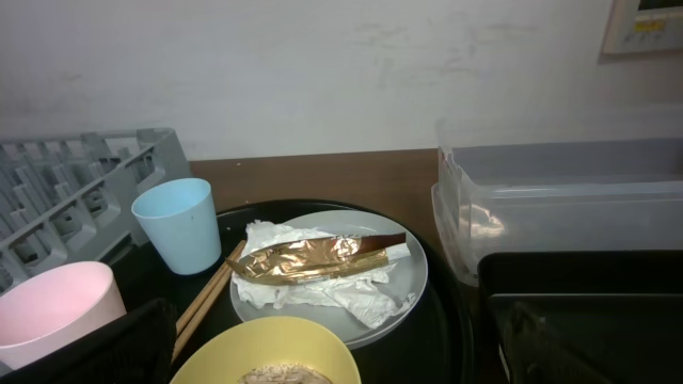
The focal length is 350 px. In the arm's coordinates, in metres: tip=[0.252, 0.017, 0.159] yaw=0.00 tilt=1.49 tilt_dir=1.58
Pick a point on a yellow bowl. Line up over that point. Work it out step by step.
Yellow bowl: at (279, 339)
Spot straight below the gripper: below the picture
Offset right in the picture ≈ -0.054 m
Offset up in the picture ≈ 0.095 m
Picture right, in the arm's axes = (cos(yaw), sin(yaw)) = (cos(0.00), sin(0.00)) = (1.000, 0.000)
Picture up, in the arm's axes = (-sin(yaw), cos(yaw)) = (0.000, 1.000)
Move = offset right × picture right + offset up × picture up = -0.054 × (1.000, 0.000) + 0.095 × (0.000, 1.000) = (-0.054, 0.095) m
Goal = tip + move = (0.252, 0.017) + (-0.054, 0.095) = (0.198, 0.112) m
Length of the move = √((-0.054)² + 0.095²) = 0.109 m
Already lined up (within 0.02 m)? 0.109 ≥ 0.02, so no
